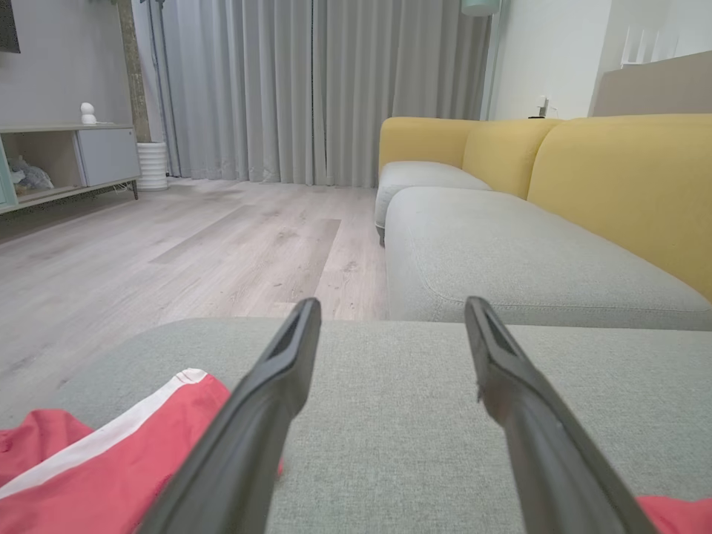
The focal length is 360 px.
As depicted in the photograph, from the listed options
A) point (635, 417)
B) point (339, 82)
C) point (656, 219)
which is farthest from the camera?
point (339, 82)

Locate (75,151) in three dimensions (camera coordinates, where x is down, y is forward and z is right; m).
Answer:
(-0.654, 2.181, -1.587)

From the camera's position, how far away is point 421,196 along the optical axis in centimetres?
129.7

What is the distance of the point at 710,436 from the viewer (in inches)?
9.13

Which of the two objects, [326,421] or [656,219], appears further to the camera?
[656,219]

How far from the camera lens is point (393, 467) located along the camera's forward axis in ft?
0.74

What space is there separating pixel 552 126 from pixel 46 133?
2.66 meters

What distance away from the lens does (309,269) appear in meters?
1.58

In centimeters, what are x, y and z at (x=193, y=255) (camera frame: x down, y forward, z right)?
(-5.0, 170.2, -72.3)

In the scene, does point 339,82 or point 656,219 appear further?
point 339,82

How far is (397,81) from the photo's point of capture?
3.40m

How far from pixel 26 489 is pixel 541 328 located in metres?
0.46

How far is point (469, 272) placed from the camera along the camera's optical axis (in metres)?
0.63

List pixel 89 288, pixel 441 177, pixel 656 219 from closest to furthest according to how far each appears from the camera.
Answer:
1. pixel 656 219
2. pixel 89 288
3. pixel 441 177

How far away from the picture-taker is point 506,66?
2746mm

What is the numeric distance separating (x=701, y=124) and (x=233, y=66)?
3613 millimetres

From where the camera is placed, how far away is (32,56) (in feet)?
7.24

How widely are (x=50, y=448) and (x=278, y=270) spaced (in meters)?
1.33

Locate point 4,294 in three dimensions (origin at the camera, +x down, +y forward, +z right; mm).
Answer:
(96, 1301, -1204)

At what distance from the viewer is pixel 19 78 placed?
2140mm

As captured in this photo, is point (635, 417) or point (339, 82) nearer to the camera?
point (635, 417)

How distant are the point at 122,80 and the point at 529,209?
127.27 inches

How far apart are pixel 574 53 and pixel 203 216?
2.30 meters
